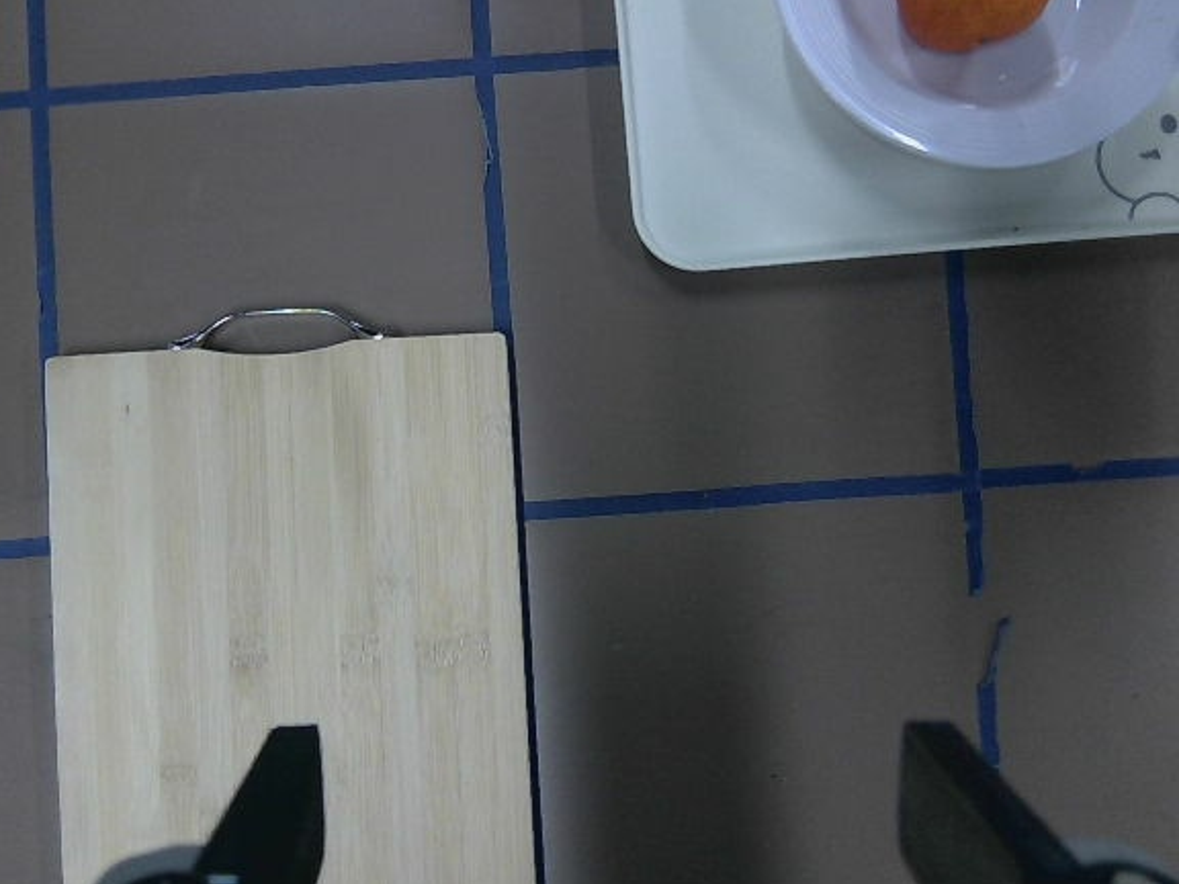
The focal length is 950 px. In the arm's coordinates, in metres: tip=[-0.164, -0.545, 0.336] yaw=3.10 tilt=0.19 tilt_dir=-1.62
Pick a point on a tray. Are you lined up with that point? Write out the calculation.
Tray: pixel (754, 170)
Going straight down, the gripper lands at: (559, 568)
Error right in the picture ≈ 0.107 m
Error up in the picture ≈ 0.209 m
Picture right, in the arm's axes = (cos(yaw), sin(yaw)) = (cos(3.10), sin(3.10)) = (-0.999, 0.042)
Picture up, in the arm's axes = (-sin(yaw), cos(yaw)) = (-0.042, -0.999)
Move = error right × picture right + error up × picture up = 0.107 × (-0.999, 0.042) + 0.209 × (-0.042, -0.999) = (-0.116, -0.204) m
New position = tip + move = (-0.164, -0.545) + (-0.116, -0.204) = (-0.280, -0.749) m
Distance to move = √((-0.116)² + (-0.204)²) = 0.235 m
Lined up (within 0.02 m)? 0.235 ≥ 0.02, so no
